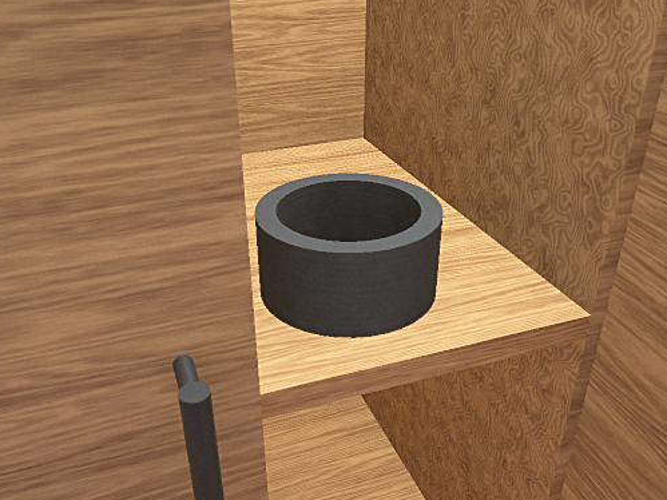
How far is the spot at (322, 469) from where the picture was taken in mm? A rough figure will do. Reply in plain English. Close to 627 mm.
Give me the direct distance from the spot at (322, 469) to the spot at (444, 463). Give it in mm. A rough figure will do. Reply in plain English. It comes to 137 mm.
Estimate how far the spot at (398, 440) lies from the spot at (104, 28) in the physical scene. Give it in mm. A rough figure will do. Reply in plain English. Around 528 mm, point to point.
I want to know how far the spot at (104, 28) is from the camera. Give it in mm. A rough figure will do. Reply in plain English. Roughly 187 mm.
Let me know how far beyond the spot at (259, 320) the spot at (505, 238) sits along the viewing direction. Give it in mm. A rough figure will do. Reply in plain English. That's about 65 mm.
How much distance lies between the spot at (304, 50) and the spot at (259, 320), point to point in mm? A rough figure will do. Reply in plain English. They're about 280 mm apart.
What's the camera depth reading for the spot at (444, 463) in mm? A rough figure will do. Reply in plain English. Looks like 543 mm.
Of the spot at (304, 50) and the spot at (398, 440), which one is farther from the camera? Reply in plain English. The spot at (398, 440) is further.
